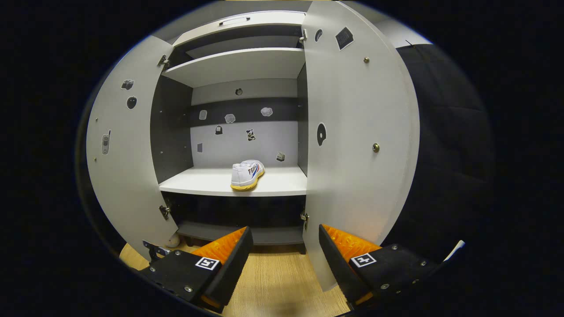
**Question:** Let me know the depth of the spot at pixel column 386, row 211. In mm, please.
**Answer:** 92 mm.

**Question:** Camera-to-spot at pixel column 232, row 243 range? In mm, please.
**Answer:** 103 mm.

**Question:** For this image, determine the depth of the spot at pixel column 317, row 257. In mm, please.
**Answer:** 260 mm.

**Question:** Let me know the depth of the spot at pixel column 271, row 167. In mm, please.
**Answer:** 591 mm.

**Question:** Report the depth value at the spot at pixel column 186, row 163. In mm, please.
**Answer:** 529 mm.

